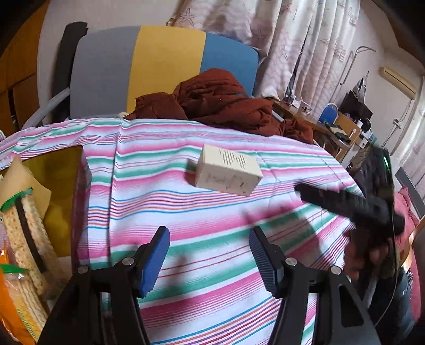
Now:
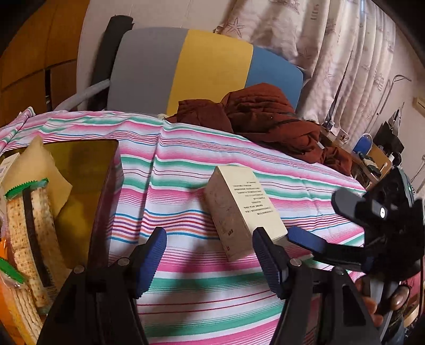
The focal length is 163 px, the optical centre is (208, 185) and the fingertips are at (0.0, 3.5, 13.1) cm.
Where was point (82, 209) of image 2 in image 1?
[61, 210]
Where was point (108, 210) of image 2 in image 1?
[82, 205]
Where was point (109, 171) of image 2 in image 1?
[79, 173]
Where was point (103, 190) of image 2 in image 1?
[76, 190]
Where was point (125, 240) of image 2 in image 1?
[100, 227]
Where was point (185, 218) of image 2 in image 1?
[147, 199]
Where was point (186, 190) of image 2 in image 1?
[145, 177]
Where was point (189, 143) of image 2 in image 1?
[145, 136]
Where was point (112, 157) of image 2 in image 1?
[80, 161]
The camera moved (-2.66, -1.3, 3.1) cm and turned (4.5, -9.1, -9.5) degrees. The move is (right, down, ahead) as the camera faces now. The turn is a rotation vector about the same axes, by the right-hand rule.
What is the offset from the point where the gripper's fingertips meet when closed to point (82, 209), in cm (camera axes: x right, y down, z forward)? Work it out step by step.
In image 1: (61, 210)
Lens distortion: too large to triangulate
Depth by eye: about 14.8 cm
Right of the camera: about -14.8 cm
Down from the camera: about 2.8 cm
Offset = (right, down, depth) - fingertips = (-14.8, 2.8, 14.8) - (0.0, 3.5, 13.1) = (-14.8, -0.7, 1.7) cm
Would closing now pinch that exact spot? no
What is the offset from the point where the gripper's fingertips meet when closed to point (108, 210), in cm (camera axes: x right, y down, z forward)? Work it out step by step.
In image 1: (82, 205)
Lens distortion: too large to triangulate
Depth by eye: about 13.4 cm
Right of the camera: about -9.6 cm
Down from the camera: about 2.4 cm
Offset = (right, down, depth) - fingertips = (-9.6, 2.4, 13.4) - (0.0, 3.5, 13.1) = (-9.6, -1.1, 0.3) cm
Would closing now pinch that exact spot? no
